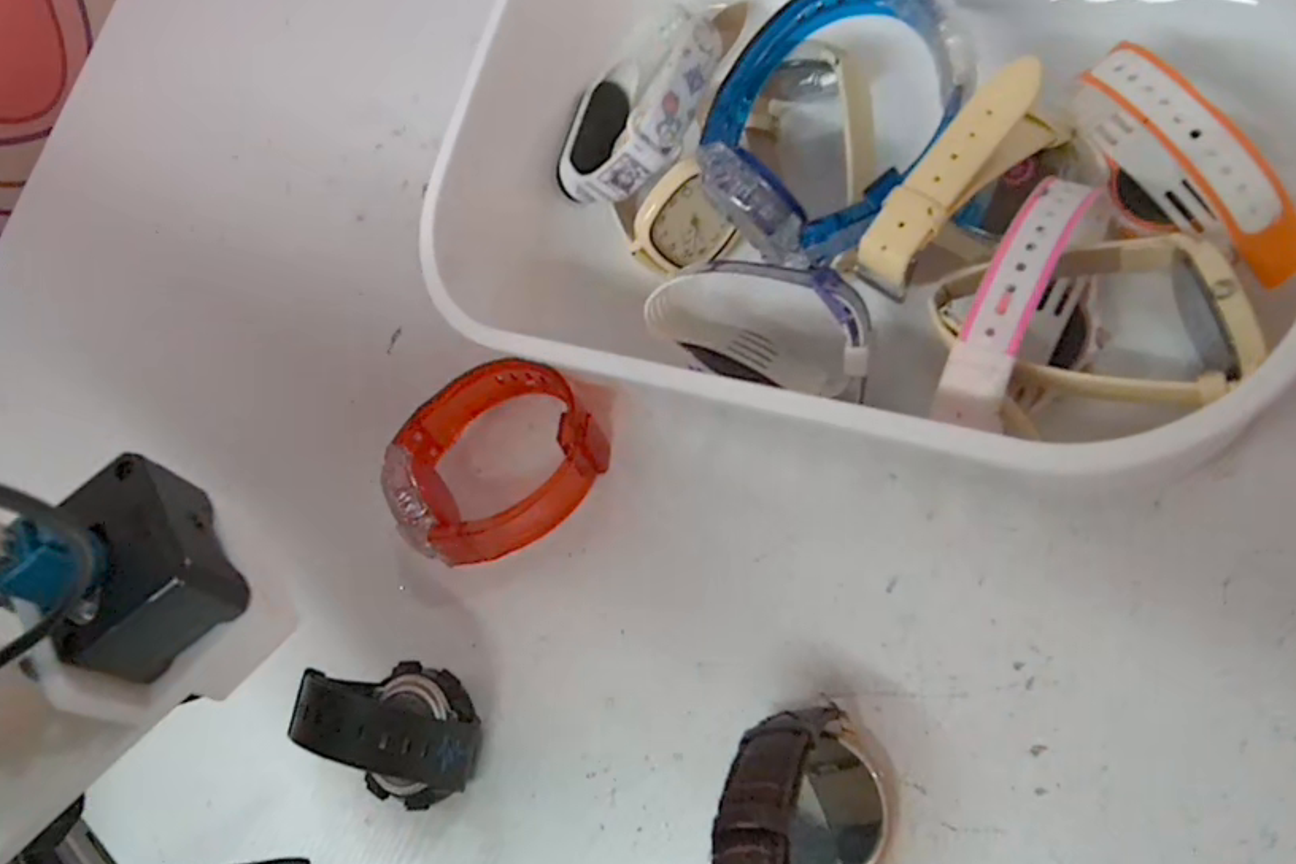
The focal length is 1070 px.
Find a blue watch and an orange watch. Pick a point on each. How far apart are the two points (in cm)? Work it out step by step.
Blue watch: pixel (798, 237), depth: about 31.6 cm
Orange watch: pixel (439, 528), depth: about 37.1 cm
Difference in the image plane: about 13.7 cm
Depth difference = 37.1 - 31.6 = 5.5 cm
Total distance = sqrt(difference in the image plane^2 + depth difference^2) = sqrt(13.7^2 + 5.5^2) = 14.8 cm
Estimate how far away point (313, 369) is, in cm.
45.9
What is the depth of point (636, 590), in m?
0.352
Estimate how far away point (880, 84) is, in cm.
35.2
